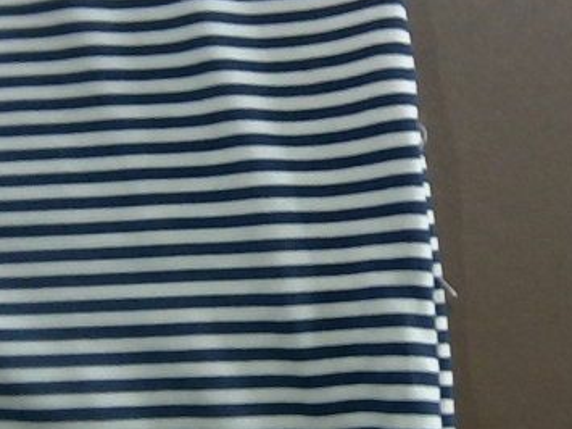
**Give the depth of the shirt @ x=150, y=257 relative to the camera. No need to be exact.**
0.18 metres

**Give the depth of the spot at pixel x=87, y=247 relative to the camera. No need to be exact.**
0.19 metres

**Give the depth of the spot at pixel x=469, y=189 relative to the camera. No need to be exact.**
0.18 metres

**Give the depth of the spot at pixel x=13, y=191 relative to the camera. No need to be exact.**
0.19 metres

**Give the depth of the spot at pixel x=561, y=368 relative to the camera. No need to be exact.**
0.17 metres

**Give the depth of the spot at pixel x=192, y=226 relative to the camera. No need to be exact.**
0.18 metres

